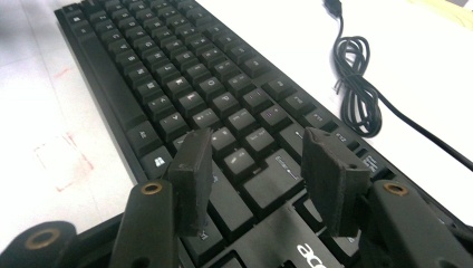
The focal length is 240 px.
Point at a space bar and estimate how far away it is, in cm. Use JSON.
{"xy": [131, 115], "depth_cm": 16.2}
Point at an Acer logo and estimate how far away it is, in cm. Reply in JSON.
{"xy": [306, 251], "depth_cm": 11.7}
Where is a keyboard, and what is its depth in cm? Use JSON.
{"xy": [180, 78], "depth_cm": 17.9}
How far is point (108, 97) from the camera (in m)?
0.174
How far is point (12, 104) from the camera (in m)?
0.191
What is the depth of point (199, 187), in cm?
7.7
